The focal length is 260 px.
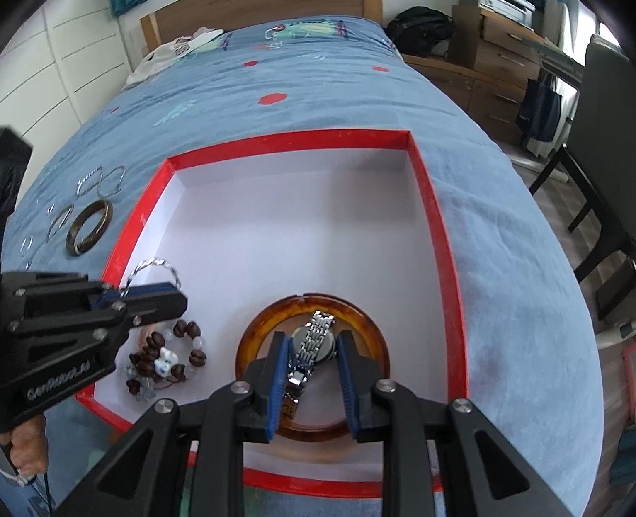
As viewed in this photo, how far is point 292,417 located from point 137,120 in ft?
1.99

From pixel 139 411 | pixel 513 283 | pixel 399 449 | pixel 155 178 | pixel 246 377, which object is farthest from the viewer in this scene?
pixel 155 178

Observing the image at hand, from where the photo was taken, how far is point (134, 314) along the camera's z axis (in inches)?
4.00

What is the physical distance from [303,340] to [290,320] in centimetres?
1.4

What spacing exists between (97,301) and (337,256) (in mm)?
144

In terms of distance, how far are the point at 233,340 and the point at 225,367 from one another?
16 millimetres

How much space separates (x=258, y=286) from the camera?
146 mm

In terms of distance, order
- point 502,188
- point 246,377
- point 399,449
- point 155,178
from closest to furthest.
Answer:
point 399,449
point 246,377
point 155,178
point 502,188

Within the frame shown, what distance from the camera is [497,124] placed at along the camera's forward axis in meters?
1.11

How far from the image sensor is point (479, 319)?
12.0 centimetres

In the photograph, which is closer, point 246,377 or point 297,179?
point 246,377

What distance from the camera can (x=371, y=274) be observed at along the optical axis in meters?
0.14

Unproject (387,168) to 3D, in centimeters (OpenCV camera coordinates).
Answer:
(5.3, -6.8, 17.9)

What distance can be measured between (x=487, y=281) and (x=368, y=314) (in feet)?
0.27

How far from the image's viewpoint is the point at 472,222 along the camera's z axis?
0.535 feet

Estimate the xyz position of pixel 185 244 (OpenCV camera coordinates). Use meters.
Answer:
(-0.098, -0.011, 0.172)

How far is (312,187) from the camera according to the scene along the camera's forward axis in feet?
0.61

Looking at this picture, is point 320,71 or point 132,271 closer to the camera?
point 132,271

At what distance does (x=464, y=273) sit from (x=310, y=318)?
9.7cm

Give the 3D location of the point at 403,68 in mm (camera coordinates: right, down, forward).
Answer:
(224, -499, 503)

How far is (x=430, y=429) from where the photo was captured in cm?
6.0

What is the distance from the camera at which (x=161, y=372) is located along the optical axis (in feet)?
0.37
